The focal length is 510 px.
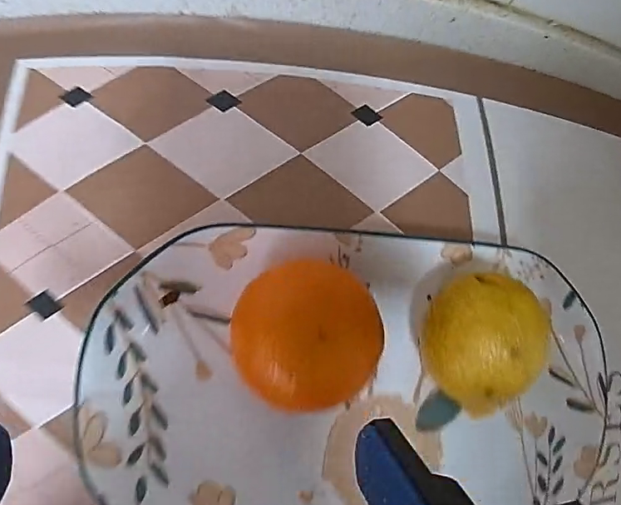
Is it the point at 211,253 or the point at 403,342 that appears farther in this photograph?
the point at 403,342

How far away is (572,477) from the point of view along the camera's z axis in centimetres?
24.0

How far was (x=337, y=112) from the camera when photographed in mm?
291

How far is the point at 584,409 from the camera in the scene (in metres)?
0.255

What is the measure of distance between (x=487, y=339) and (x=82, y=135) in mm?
225

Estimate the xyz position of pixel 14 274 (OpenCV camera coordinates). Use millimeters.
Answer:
(-146, 10, 223)

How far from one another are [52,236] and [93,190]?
32mm

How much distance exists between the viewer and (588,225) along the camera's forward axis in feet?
1.041

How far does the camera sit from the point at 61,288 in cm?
22.7

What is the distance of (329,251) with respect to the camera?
240mm

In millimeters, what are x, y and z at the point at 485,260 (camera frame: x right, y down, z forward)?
(93, 3, 258)

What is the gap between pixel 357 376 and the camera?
19.9cm

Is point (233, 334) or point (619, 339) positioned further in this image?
point (619, 339)

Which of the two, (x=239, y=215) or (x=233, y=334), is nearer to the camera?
(x=233, y=334)

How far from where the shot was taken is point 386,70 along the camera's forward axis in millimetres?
308

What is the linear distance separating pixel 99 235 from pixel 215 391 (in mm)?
97

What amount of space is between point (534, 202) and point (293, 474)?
0.220 metres

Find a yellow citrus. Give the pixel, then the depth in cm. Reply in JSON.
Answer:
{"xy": [483, 341], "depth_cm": 20.1}

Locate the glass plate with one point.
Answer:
[111,301]
